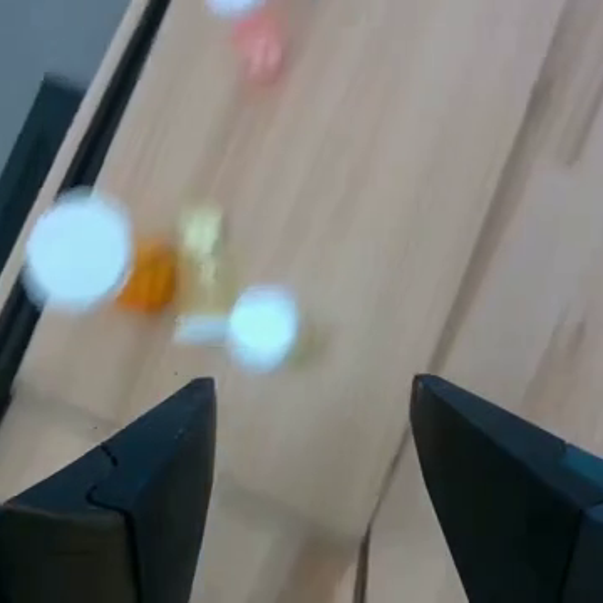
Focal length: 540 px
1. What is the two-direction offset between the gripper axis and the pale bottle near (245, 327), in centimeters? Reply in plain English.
Move the gripper 1.7cm to the left and 2.2cm down.
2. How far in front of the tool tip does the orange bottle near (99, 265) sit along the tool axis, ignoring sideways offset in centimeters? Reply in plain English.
11.2cm along the approach axis.
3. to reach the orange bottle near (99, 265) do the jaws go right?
no
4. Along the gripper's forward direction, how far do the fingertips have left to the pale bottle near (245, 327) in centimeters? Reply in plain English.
9.2cm ahead.
